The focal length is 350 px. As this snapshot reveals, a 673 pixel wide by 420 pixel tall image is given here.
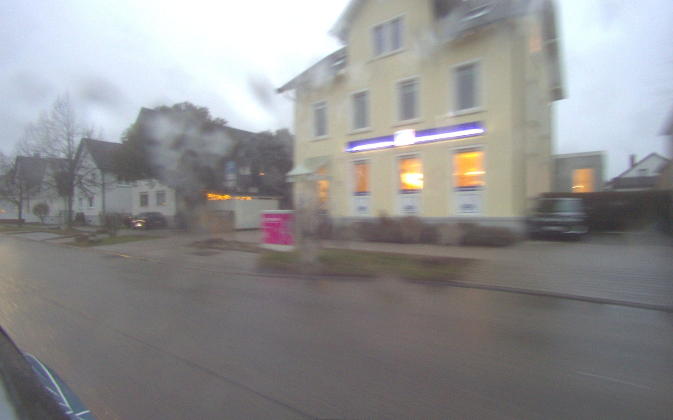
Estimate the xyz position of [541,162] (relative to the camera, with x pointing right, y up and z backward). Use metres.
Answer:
(10.79, 2.34, -18.00)

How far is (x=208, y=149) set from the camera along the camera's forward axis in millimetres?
22996

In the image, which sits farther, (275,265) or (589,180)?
(589,180)

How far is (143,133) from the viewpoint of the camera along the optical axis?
2327cm

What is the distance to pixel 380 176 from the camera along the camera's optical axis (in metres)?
17.3

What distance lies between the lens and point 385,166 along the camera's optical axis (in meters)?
17.2

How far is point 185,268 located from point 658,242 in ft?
51.2

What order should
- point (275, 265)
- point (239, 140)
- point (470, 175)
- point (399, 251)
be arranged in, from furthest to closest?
point (239, 140) → point (470, 175) → point (399, 251) → point (275, 265)

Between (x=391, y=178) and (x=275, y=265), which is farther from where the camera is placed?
(x=391, y=178)

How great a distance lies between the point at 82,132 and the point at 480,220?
98.5ft

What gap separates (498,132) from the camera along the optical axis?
14.0m

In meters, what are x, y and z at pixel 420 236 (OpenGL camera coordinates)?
(3.44, -1.05, -13.43)

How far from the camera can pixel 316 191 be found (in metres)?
20.4

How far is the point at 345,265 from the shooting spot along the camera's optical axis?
960 centimetres

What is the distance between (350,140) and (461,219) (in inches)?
276

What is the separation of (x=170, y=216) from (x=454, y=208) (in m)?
24.3

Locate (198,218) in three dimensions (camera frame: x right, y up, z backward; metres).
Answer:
(-11.81, -0.82, -31.21)

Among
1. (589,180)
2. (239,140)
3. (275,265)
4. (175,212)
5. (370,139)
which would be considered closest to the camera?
(275,265)

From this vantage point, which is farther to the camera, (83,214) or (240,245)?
(83,214)

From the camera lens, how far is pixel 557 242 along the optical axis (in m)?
12.8

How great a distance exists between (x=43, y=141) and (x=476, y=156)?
1198 inches

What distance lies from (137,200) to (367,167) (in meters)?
25.9

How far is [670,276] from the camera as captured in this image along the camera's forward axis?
22.9 ft
